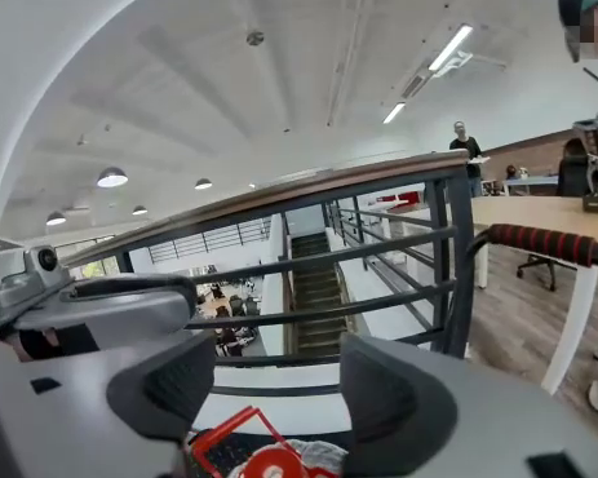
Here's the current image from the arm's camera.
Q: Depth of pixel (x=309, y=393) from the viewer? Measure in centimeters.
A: 66.6cm.
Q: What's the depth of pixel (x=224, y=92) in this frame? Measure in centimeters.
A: Pixel (x=224, y=92) sits about 327.4cm away.
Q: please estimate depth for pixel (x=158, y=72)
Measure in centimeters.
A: It's roughly 215.8cm from the lens.
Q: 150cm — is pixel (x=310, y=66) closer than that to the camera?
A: no
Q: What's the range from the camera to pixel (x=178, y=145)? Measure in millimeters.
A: It's roughly 4548mm from the lens.
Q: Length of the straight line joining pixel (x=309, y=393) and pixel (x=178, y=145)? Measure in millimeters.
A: I'd say 6089mm.
